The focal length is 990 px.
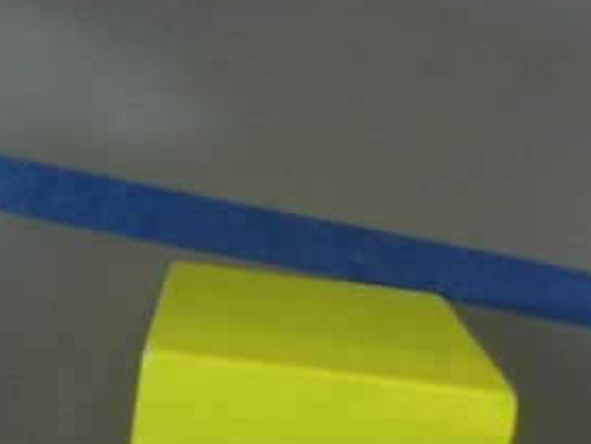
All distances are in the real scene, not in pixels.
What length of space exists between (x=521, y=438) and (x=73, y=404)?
0.269ft

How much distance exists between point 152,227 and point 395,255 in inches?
1.73

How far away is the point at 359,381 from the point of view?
0.417 feet

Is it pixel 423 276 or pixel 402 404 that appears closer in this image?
pixel 402 404

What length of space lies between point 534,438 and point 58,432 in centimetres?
8.7

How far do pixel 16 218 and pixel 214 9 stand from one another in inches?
2.02

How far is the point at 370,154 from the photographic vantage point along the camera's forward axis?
0.582 ft

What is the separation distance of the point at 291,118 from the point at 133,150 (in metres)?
0.029

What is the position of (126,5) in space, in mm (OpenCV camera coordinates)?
(-30, -38, 170)

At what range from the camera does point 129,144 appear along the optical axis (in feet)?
0.571

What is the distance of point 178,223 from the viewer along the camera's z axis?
0.177 m

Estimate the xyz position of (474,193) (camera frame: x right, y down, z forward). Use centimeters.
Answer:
(3.2, -0.5, 18.0)

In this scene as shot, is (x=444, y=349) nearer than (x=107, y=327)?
Yes

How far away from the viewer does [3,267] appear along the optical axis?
0.176 metres

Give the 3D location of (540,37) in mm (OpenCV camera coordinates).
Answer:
(44, -33, 176)

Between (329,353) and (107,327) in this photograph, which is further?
(107,327)

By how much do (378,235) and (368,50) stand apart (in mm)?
33

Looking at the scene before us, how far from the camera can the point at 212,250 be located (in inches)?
7.03

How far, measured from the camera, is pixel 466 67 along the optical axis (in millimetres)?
176

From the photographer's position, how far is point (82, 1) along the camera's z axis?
0.169m

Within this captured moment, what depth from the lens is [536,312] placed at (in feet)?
0.605
